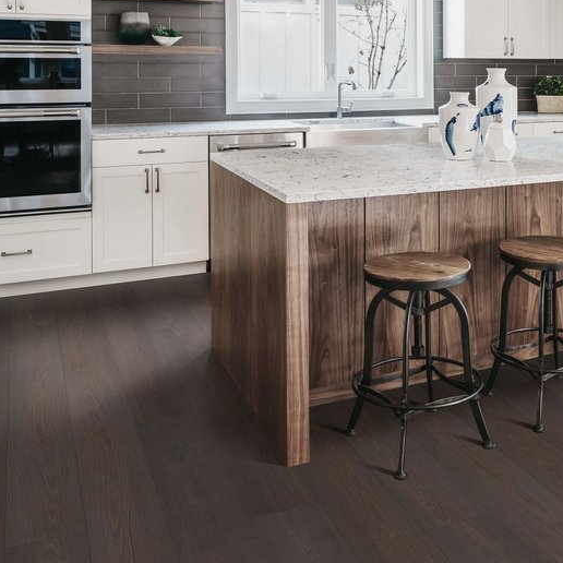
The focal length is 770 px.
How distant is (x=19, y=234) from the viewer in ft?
14.0

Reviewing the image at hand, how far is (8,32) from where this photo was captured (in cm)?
405

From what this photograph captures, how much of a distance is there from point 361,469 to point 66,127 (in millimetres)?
2715

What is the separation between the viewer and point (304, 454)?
2.43 m

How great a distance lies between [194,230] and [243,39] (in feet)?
4.95

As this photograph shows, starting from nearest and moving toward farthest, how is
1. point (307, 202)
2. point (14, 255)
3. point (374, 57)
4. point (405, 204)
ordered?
point (307, 202) < point (405, 204) < point (14, 255) < point (374, 57)

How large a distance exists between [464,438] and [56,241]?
2695 millimetres

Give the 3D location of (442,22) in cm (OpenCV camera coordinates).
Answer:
(121, -195, 567)

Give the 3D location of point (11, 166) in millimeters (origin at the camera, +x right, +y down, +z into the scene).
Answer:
(-1430, -613, 4160)

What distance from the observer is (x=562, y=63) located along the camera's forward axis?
6.16 m

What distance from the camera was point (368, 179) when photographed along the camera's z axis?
254cm

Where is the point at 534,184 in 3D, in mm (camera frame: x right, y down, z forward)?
(1045, -399, 3112)

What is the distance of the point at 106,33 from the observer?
4838mm

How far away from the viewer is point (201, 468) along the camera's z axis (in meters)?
2.42

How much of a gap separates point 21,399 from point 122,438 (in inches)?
22.1

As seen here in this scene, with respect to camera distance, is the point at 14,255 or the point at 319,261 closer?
the point at 319,261

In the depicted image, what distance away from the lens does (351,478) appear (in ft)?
7.64

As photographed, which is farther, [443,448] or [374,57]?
[374,57]

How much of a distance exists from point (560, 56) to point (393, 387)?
395 cm

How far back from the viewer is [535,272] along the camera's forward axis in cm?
319

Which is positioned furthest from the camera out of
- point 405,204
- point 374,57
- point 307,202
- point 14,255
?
point 374,57

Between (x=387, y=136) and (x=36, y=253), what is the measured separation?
2272 mm

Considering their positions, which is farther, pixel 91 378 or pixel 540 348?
pixel 91 378
